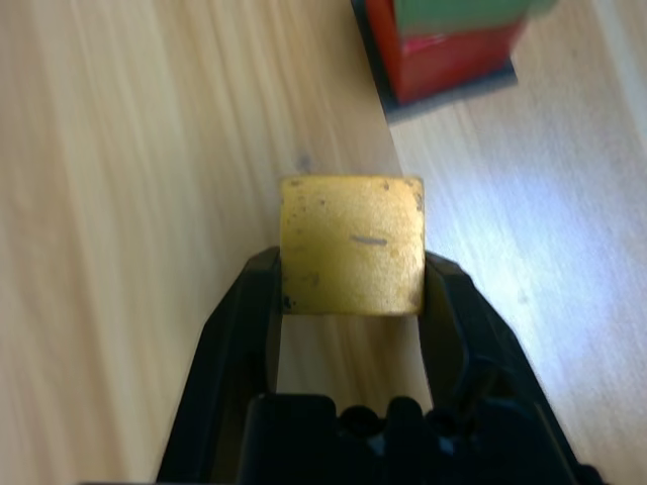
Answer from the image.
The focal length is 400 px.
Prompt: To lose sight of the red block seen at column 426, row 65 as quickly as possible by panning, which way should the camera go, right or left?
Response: left

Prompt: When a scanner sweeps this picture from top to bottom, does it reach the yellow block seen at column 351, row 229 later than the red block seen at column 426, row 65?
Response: yes

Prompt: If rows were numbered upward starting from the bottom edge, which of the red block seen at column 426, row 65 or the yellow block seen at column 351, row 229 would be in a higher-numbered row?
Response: the red block

